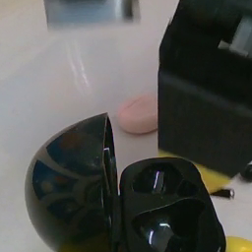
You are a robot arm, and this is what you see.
From where the picture was taken, the open case at pixel (168, 226) is about 8.4 cm away.
Along the optical axis, the point at (95, 106) is offset behind the point at (199, 114) by 27.3 cm.
For the point at (215, 78) versus the point at (119, 53), the deeper object is the point at (119, 53).
Comparing the point at (25, 60) with the point at (196, 115), the nearer to the camera is the point at (196, 115).
The point at (209, 37) lies at roughly 14.9 cm from the camera.
A straight line from the open case at pixel (168, 226) to the point at (199, 114) would be 8.4 cm long.
